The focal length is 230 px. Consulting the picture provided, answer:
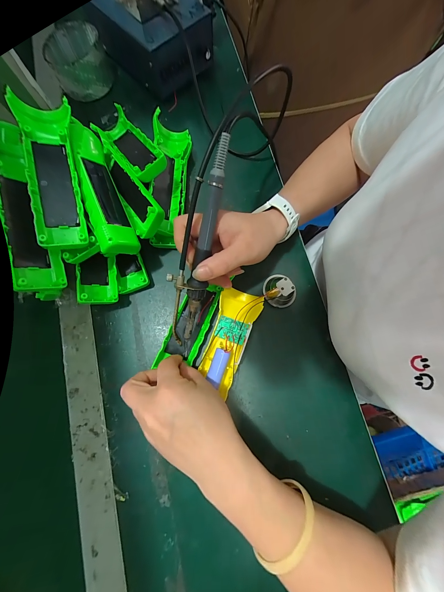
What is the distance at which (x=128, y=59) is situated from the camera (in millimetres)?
344

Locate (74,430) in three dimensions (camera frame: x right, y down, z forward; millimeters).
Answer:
(-173, 158, 270)

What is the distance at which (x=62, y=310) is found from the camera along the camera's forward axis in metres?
0.30

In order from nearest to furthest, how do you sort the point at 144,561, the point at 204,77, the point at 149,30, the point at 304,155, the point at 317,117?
the point at 144,561 → the point at 149,30 → the point at 204,77 → the point at 317,117 → the point at 304,155

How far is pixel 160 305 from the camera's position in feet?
0.99

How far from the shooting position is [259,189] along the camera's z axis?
0.34m

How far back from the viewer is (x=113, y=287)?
10.98 inches

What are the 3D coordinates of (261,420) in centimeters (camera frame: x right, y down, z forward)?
(4.7, 14.8, 27.4)

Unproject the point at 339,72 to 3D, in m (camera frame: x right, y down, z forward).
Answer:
(0.285, -0.540, 0.556)

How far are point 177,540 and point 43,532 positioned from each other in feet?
0.95

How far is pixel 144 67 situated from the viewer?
0.33 m

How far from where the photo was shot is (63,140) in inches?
9.83

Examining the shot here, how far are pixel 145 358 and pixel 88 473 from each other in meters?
0.14

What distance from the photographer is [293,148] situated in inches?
28.22

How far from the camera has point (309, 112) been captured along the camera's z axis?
0.63 metres

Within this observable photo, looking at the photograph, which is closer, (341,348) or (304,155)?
(341,348)

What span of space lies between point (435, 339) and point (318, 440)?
0.583 feet

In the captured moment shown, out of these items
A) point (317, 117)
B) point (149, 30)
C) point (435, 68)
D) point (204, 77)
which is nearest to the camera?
point (435, 68)

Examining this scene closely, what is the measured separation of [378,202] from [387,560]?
0.979ft

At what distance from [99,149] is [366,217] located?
12.21 inches

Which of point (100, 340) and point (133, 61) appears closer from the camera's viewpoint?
point (100, 340)

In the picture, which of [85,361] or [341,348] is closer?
[341,348]

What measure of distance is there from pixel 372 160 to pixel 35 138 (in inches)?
14.77
